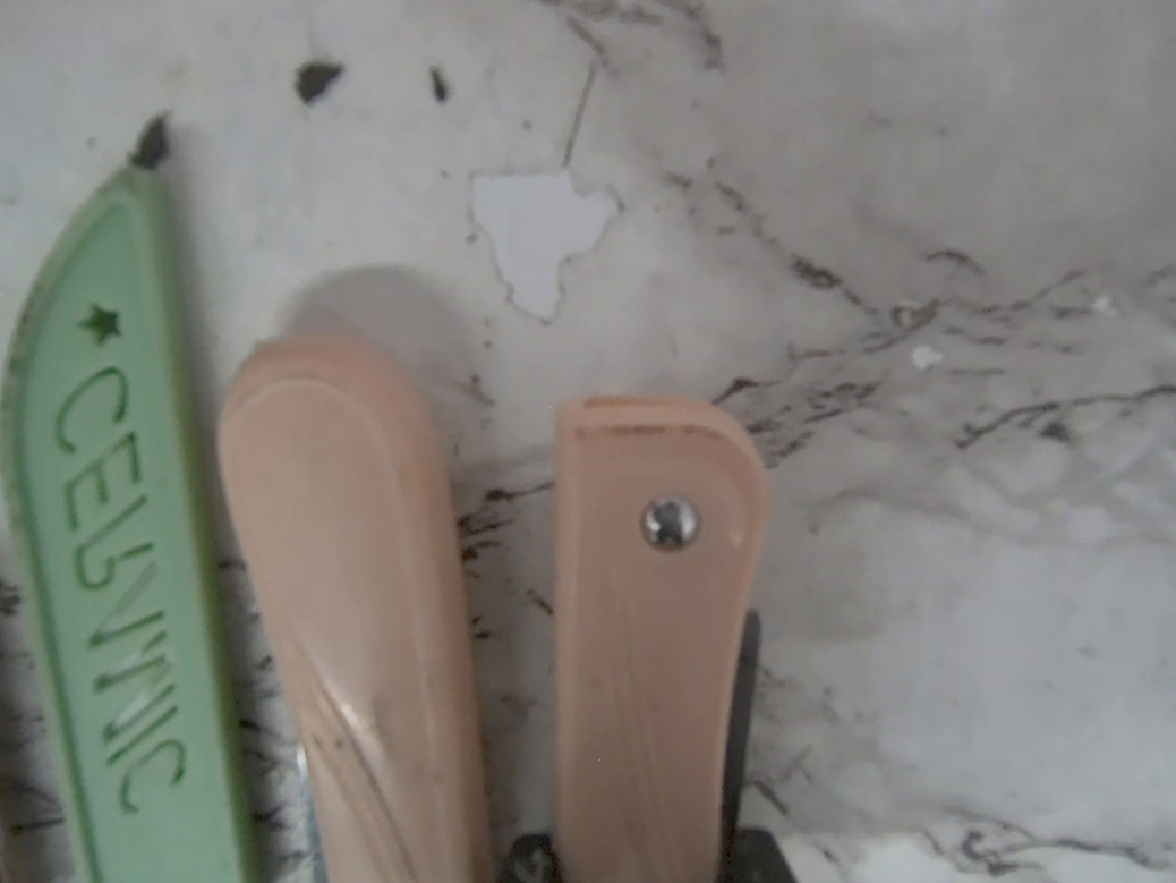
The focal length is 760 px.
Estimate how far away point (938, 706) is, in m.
0.100
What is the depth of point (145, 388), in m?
0.080
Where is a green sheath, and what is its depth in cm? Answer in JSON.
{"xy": [100, 447], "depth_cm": 8.1}
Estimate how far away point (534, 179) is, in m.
0.083
